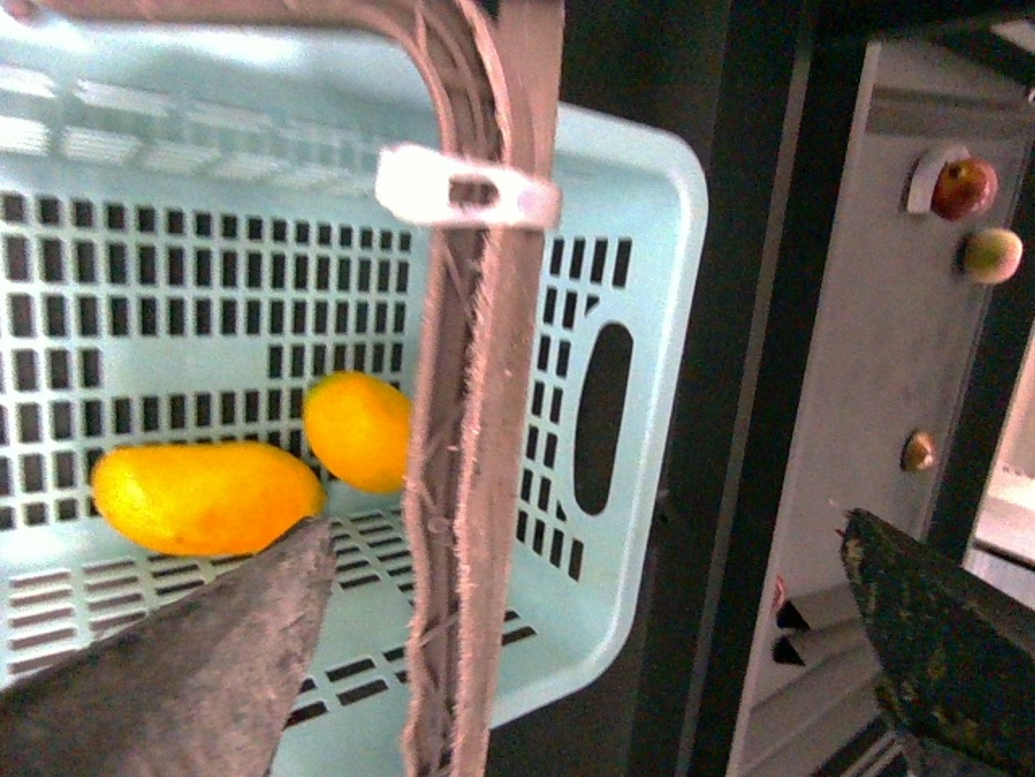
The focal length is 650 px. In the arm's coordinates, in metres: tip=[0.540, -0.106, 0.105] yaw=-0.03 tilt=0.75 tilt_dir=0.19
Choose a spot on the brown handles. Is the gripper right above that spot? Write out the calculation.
Brown handles: at (479, 421)
Spot straight below the gripper: (487, 462)
Gap right in the picture ≈ -0.002 m
Gap up in the picture ≈ 0.009 m
Picture right, in the arm's axes = (cos(yaw), sin(yaw)) = (cos(-0.03), sin(-0.03)) = (1.000, -0.030)
Picture up, in the arm's axes = (-sin(yaw), cos(yaw)) = (0.030, 1.000)
Move = gap right · picture right + gap up · picture up = -0.002 · (1.000, -0.030) + 0.009 · (0.030, 1.000) = (-0.002, 0.009) m
New position = tip + move = (0.540, -0.106) + (-0.002, 0.009) = (0.538, -0.097) m
Distance to move = √((-0.002)² + 0.009²) = 0.009 m
Lined up (within 0.02 m)? 0.009 < 0.02, so yes
